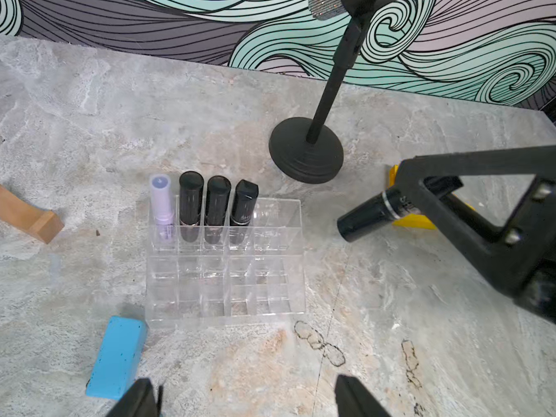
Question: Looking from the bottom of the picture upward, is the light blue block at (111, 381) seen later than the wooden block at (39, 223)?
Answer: no

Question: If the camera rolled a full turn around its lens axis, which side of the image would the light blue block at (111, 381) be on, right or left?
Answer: left

